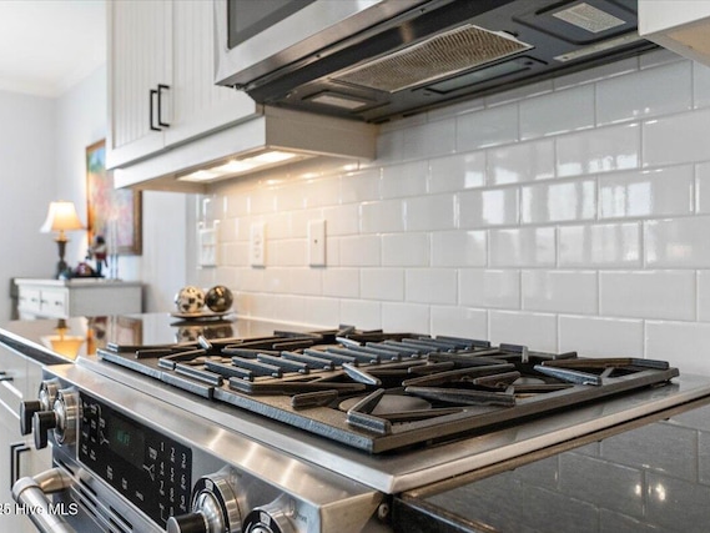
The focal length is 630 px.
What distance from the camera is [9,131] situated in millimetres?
5071

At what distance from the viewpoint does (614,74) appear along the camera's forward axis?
112 cm

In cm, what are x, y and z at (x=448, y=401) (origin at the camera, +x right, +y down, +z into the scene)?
(11, 15, 72)

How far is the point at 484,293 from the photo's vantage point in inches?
53.0

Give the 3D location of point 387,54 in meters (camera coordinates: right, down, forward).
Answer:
(0.06, -0.36, 1.08)

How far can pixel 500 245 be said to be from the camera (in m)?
1.31

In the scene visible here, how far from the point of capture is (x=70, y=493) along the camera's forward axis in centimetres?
109

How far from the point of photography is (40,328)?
1.86 metres

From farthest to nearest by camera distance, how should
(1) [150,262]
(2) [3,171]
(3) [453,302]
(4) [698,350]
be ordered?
1. (2) [3,171]
2. (1) [150,262]
3. (3) [453,302]
4. (4) [698,350]

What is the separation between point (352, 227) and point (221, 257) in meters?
0.80

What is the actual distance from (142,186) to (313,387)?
5.26ft

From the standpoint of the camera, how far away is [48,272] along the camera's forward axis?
5.13 metres

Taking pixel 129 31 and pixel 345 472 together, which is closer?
pixel 345 472

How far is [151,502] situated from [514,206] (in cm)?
86

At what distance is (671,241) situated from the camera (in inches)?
41.2

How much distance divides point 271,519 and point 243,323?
4.79ft

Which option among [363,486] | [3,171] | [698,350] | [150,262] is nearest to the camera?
[363,486]

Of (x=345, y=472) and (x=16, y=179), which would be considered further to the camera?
(x=16, y=179)

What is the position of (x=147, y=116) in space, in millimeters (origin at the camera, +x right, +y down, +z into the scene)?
(-618, -447, 1900)

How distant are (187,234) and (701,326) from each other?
2003 millimetres

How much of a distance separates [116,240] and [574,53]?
3.41 m

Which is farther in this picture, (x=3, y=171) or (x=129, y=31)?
(x=3, y=171)

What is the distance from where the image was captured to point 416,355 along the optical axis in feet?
3.44
